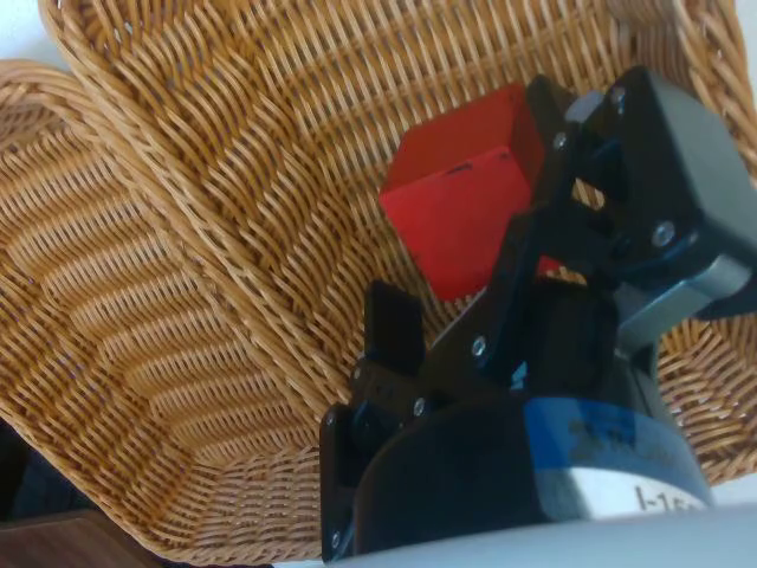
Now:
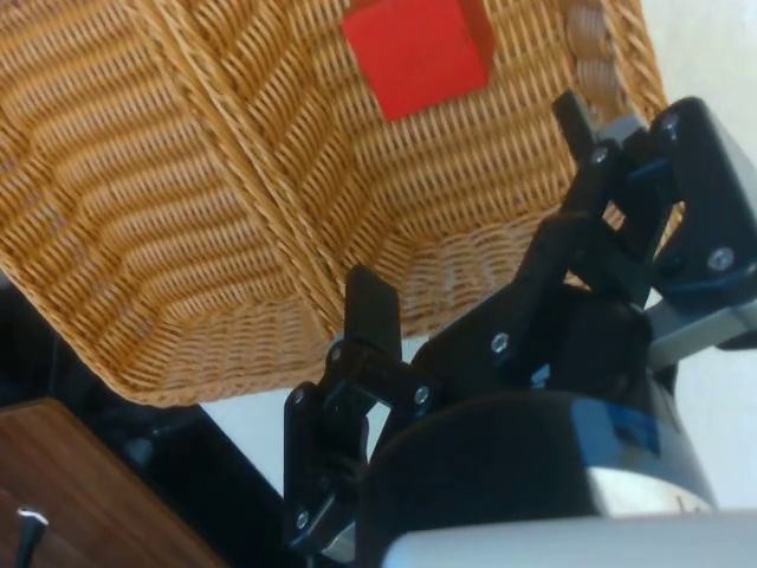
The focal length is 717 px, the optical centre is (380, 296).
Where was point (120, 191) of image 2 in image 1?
[142, 336]
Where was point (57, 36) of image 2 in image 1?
[59, 182]
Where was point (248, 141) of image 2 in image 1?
[274, 316]
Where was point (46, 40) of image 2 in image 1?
[48, 186]
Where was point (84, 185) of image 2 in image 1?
[103, 329]
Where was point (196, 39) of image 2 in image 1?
[206, 213]
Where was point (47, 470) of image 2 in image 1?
out of view
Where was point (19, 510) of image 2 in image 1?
out of view
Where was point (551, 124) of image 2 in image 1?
hidden
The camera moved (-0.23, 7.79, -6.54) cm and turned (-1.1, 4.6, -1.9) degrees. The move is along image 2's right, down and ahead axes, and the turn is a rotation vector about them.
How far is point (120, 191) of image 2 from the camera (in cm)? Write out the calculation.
Match in image 1: (142, 336)
Lens distortion: small
Without the rotation = (142, 336) rotated by (1.1, -4.6, 1.9) degrees = (75, 314)
Disparity in y = 314 − 191 = 123 px
Pixels from centre = 314 − 296 = 18 px
Depth = (focal length × move down − pixels from centre × move ahead) ÷ disparity = (717 × 7.79 − 18 × (-6.54)) ÷ 123 = (5585.43 − (-117.72)) ÷ 123 = 5703.15 ÷ 123 = 46.4 cm
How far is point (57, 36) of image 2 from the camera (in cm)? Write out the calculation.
Match in image 1: (59, 182)
Lens distortion: small
Without the rotation = (59, 182) rotated by (1.1, -4.6, 1.9) degrees = (-10, 151)
Disparity in y = 151 − 36 = 115 px
Pixels from centre = 151 − 296 = -145 px
Depth = (focal length × move down − pixels from centre × move ahead) ÷ disparity = (717 × 7.79 − (-145) × (-6.54)) ÷ 115 = (5585.43 − 948.3) ÷ 115 = 4637.13 ÷ 115 = 40.3 cm
